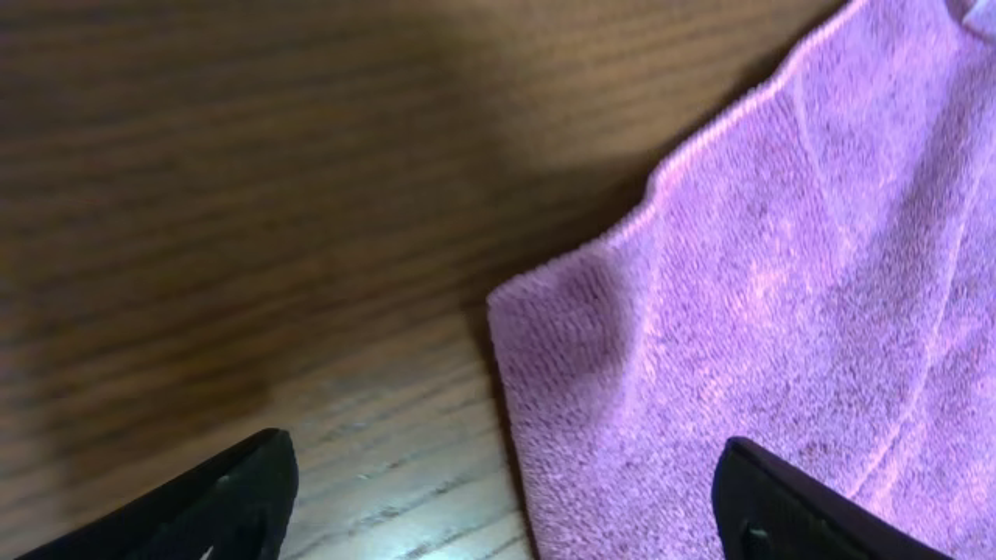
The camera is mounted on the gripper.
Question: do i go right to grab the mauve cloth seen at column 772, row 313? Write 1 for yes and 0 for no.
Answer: 1

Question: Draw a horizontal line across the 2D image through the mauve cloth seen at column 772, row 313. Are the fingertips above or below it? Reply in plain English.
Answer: The fingertips appear below the mauve cloth seen at column 772, row 313 in the 2D image.

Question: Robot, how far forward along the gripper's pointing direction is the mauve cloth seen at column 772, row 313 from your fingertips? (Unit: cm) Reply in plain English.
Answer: The remaining forward travel before the fingers are even with the mauve cloth seen at column 772, row 313 is 7.1 cm.

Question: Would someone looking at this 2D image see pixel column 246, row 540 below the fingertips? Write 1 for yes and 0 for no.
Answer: 1.

